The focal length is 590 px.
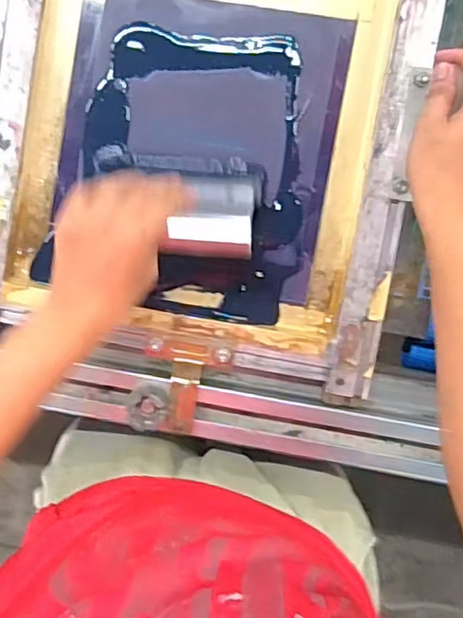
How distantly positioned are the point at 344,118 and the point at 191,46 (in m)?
0.16

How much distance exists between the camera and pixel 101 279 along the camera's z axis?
436 millimetres

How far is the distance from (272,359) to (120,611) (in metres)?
0.29

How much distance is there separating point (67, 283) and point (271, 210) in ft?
0.72

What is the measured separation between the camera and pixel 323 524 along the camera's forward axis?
585 mm

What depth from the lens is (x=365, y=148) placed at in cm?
55.0

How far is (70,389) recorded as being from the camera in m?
0.59

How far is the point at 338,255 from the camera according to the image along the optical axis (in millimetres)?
573

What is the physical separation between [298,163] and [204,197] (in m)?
0.11

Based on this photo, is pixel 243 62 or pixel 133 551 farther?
pixel 243 62

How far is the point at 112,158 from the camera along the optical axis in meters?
0.55

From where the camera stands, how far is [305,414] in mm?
600

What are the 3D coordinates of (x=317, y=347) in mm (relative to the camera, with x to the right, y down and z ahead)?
(78, 32, 569)

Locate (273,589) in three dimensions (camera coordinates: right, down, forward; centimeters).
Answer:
(2.2, 15.1, 35.2)

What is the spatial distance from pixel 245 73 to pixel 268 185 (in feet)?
0.36

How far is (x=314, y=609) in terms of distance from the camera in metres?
0.36

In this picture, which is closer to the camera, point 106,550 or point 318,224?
point 106,550

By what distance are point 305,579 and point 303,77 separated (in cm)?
41.0

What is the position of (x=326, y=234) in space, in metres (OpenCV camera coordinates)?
(0.090, -0.074, 0.571)

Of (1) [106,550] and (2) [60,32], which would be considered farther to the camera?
(2) [60,32]

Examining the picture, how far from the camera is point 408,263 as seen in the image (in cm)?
57.7
